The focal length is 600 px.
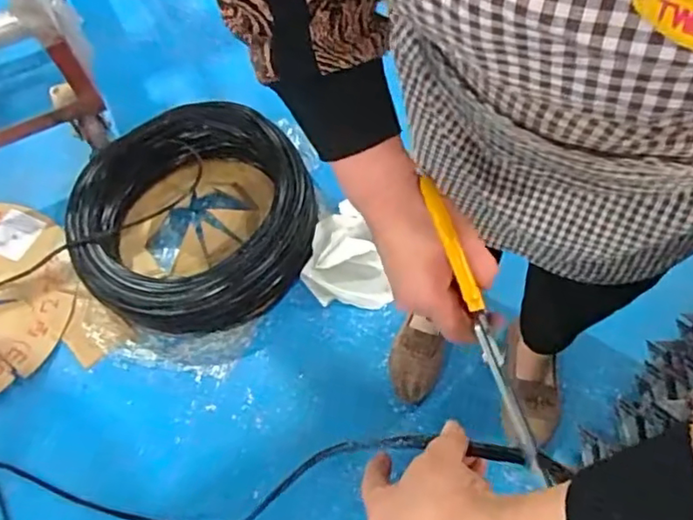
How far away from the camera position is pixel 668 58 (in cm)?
21.0

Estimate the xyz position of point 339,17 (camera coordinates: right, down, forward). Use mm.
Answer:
(-5, -150, 371)

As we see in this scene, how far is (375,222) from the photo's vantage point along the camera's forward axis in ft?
1.31

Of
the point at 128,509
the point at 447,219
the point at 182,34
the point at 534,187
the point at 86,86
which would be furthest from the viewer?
the point at 182,34

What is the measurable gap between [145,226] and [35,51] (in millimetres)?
635

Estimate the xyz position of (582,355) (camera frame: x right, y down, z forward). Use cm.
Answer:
(42.9, 17.3, 109.0)

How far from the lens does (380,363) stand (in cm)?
109.0

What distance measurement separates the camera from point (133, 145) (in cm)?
123.8

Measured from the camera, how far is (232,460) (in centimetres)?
103.0

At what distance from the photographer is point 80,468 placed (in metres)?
1.06

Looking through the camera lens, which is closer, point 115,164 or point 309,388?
point 309,388

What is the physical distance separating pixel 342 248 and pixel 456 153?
0.58 m

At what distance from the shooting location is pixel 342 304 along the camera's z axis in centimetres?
114.4

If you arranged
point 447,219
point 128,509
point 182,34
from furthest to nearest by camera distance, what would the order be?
point 182,34, point 128,509, point 447,219

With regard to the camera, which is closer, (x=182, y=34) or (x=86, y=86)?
(x=86, y=86)

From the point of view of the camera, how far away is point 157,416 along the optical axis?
1.08 meters

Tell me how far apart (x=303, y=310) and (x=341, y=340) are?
96 millimetres

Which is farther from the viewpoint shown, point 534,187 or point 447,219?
point 534,187

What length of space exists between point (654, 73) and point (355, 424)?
0.90 meters

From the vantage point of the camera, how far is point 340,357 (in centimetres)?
110.8

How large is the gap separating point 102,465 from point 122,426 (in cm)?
7.2

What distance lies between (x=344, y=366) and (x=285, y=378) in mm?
109

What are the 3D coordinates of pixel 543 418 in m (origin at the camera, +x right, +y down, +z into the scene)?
(0.333, 0.268, 1.016)
